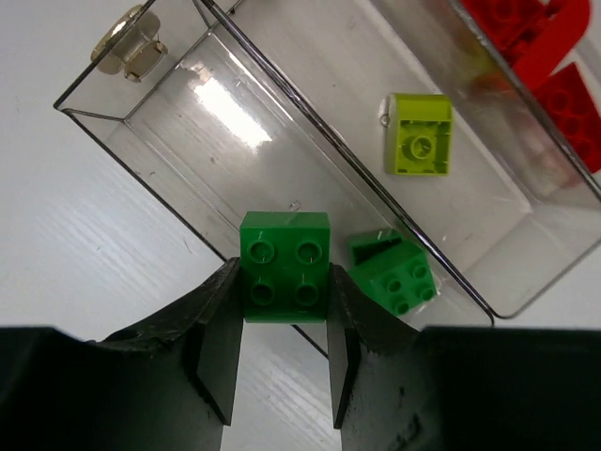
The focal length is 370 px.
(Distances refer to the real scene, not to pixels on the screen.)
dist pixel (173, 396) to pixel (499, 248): 23.9 cm.
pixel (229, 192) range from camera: 23.1 cm.
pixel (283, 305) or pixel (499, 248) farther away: Pixel (499, 248).
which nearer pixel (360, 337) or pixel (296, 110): Pixel (360, 337).
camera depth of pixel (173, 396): 6.5 cm.
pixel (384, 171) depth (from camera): 23.3 cm.
